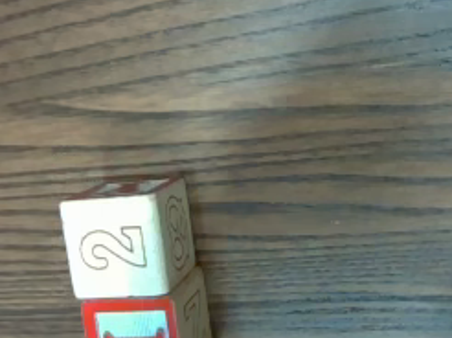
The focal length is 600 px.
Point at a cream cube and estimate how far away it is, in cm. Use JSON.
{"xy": [125, 219], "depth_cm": 17.2}
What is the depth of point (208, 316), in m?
0.202
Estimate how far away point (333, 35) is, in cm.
18.2
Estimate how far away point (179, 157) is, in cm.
19.7
